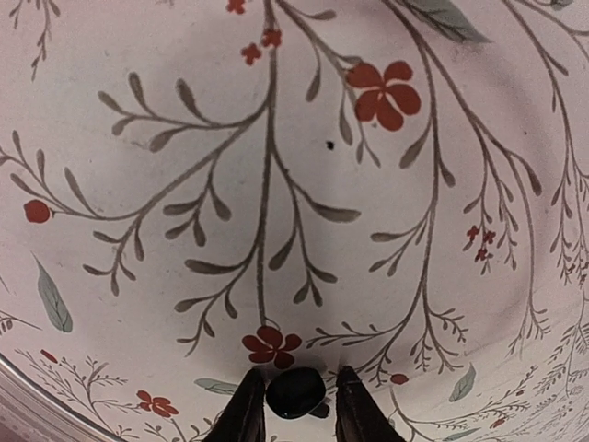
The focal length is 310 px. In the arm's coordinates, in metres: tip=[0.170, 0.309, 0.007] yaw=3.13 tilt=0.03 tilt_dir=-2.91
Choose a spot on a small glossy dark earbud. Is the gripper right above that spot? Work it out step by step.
Small glossy dark earbud: pixel (295, 395)
Where the gripper would land: (299, 379)
Gap right in the image ≈ -0.002 m
Gap up in the image ≈ 0.003 m
Image right, in the arm's axes = (cos(yaw), sin(yaw)) = (cos(3.13), sin(3.13)) = (-1.000, 0.012)
Image up, in the arm's axes = (-sin(yaw), cos(yaw)) = (-0.012, -1.000)
Move = gap right · image right + gap up · image up = -0.002 · (-1.000, 0.012) + 0.003 · (-0.012, -1.000) = (0.002, -0.003) m
Goal = tip + move = (0.170, 0.309) + (0.002, -0.003) = (0.172, 0.306) m
Distance to move = √(0.002² + (-0.003)²) = 0.004 m
Lined up (within 0.02 m)? 0.004 < 0.02, so yes
